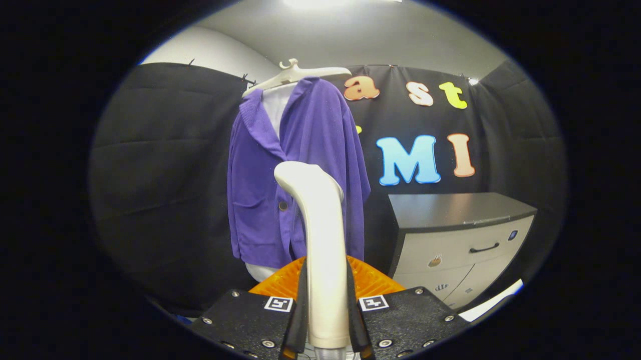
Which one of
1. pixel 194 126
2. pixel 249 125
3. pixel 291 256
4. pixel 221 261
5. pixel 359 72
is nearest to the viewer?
pixel 291 256

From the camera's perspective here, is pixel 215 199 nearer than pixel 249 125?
No

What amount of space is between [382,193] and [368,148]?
29.8 centimetres

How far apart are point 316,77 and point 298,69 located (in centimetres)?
12.6

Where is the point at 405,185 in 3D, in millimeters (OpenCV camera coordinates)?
(428, -4, 808)

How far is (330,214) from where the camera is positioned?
131mm

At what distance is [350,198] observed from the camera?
35.0 centimetres

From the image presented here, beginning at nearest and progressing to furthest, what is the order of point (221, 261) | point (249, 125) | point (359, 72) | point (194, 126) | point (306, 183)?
point (306, 183), point (249, 125), point (194, 126), point (221, 261), point (359, 72)

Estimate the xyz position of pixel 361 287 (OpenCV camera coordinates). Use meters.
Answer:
(0.024, 0.075, 0.085)

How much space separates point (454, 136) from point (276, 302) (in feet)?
3.538

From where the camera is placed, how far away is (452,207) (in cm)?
37.9

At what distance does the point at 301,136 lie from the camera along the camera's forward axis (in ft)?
1.148

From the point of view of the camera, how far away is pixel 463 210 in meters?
0.336

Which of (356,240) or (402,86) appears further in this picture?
(402,86)

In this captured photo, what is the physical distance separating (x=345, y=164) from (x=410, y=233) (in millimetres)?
215

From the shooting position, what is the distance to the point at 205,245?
0.712 meters

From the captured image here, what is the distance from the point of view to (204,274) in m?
0.639

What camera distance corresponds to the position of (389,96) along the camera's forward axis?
0.813m

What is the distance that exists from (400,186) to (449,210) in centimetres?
47.0

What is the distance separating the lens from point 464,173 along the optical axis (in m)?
0.675

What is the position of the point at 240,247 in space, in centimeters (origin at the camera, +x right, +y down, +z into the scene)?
(-25.5, 20.9, 41.2)

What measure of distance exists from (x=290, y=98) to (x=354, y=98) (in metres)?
0.707
